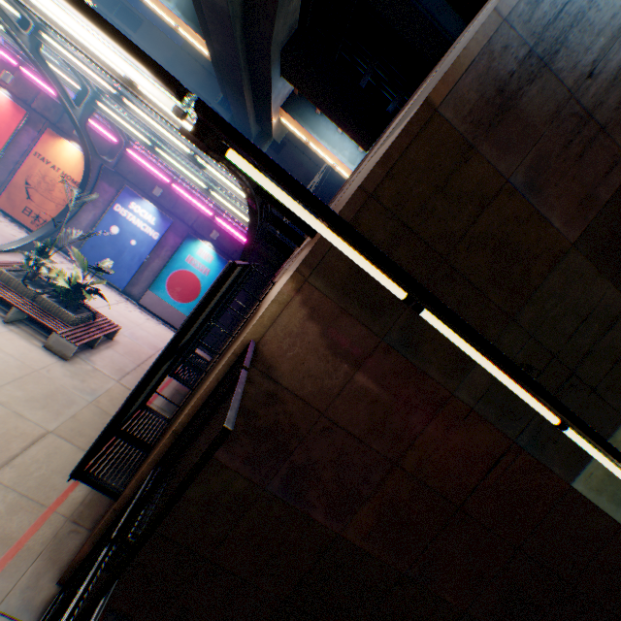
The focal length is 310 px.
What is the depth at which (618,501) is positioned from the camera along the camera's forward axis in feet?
18.9

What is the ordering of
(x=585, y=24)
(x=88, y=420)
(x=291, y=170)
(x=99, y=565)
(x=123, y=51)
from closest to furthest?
(x=123, y=51), (x=99, y=565), (x=585, y=24), (x=88, y=420), (x=291, y=170)

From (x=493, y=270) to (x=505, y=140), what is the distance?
6.20ft

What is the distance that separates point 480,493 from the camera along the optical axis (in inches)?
212

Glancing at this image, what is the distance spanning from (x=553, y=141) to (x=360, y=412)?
5.03 m

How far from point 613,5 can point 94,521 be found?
11931mm

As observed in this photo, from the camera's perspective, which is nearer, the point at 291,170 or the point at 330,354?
the point at 330,354

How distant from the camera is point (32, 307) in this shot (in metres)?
9.05

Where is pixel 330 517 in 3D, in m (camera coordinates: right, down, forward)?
(0.33, 3.42, 5.13)

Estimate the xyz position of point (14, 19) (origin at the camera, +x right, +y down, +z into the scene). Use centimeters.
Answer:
(-701, -687, 734)

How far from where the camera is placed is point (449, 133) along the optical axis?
445 centimetres

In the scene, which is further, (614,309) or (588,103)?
(614,309)

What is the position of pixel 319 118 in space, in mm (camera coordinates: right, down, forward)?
(588, -12218, 19797)

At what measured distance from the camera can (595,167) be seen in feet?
15.6

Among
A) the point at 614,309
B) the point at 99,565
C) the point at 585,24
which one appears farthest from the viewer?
the point at 614,309

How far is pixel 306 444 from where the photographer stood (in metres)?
4.90

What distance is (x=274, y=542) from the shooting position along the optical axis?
5086mm

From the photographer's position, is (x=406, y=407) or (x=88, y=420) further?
(x=88, y=420)

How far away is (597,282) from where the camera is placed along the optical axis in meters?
5.05

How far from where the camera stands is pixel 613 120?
469 cm

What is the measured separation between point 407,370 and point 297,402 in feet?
5.88

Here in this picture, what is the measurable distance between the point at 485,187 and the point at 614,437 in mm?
5036

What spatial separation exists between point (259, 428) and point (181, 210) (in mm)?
13667
